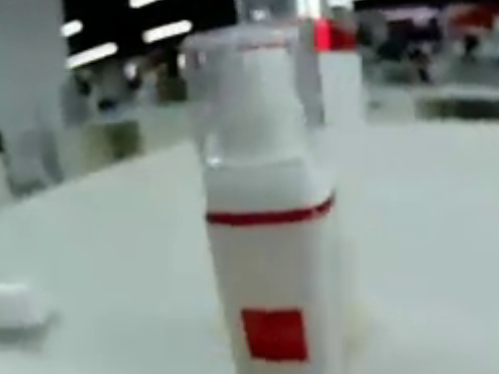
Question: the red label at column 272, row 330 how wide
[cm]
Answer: 1.4 centimeters

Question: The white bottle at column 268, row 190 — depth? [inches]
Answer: 3.3 inches

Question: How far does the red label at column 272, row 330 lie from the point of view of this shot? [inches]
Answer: 3.8 inches

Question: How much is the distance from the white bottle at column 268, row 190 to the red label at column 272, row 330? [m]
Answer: 0.033 meters

